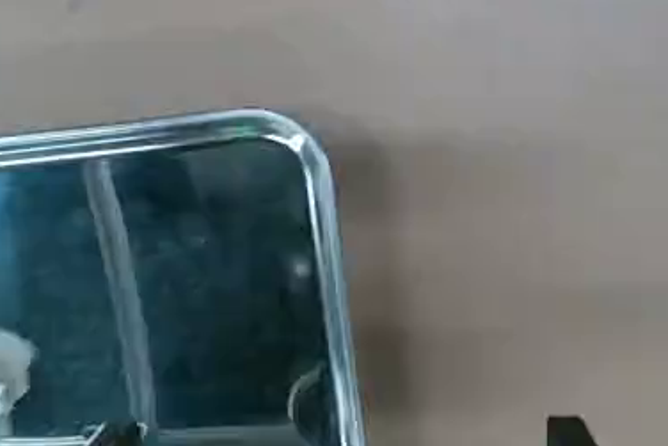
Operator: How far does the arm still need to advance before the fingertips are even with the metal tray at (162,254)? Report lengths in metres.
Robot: 0.111 metres
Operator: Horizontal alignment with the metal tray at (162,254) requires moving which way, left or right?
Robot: left
